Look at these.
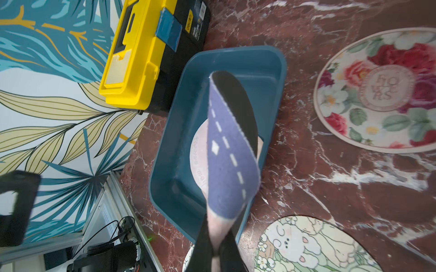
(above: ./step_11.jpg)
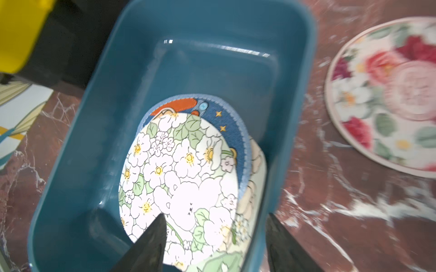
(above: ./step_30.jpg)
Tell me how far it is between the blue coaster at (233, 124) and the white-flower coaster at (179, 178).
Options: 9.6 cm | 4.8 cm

9.6 cm

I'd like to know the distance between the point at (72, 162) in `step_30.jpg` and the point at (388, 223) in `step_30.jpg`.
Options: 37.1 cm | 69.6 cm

37.1 cm

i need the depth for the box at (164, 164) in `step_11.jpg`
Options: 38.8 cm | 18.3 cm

38.8 cm

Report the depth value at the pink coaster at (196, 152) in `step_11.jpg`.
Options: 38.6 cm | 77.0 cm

38.6 cm

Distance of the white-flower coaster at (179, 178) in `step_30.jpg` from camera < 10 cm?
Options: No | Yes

No

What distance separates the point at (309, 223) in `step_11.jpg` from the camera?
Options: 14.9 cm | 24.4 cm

24.4 cm

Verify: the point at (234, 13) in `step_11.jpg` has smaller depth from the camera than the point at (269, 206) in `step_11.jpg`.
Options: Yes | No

No

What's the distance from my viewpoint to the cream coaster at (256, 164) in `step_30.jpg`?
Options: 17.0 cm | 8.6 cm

17.0 cm

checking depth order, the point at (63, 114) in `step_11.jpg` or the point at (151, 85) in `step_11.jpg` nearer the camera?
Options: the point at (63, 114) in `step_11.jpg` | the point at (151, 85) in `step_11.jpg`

the point at (151, 85) in `step_11.jpg`

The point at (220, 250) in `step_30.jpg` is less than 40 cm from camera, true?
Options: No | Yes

Yes

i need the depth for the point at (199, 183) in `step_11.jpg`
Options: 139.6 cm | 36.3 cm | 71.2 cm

36.3 cm

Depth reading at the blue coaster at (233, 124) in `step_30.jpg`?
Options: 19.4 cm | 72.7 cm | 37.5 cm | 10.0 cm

19.4 cm

